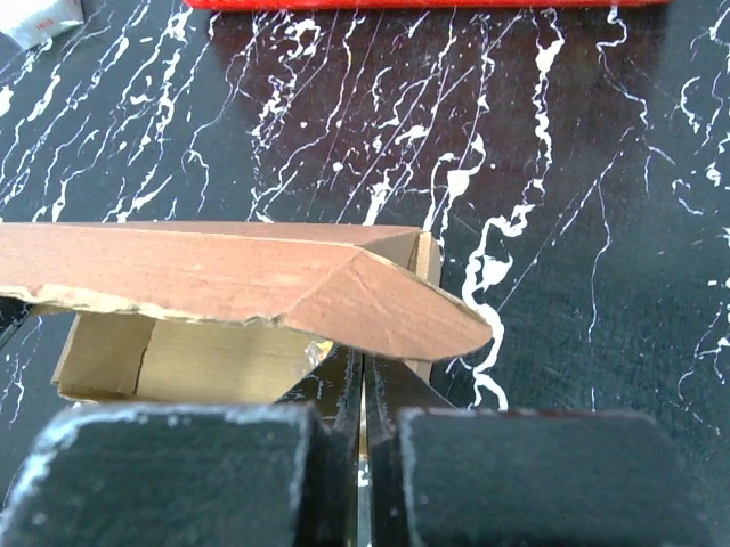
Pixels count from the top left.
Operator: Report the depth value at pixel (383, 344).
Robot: 8.8 cm.
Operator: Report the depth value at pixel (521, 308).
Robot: 23.2 cm.
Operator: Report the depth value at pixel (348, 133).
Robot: 30.4 cm.
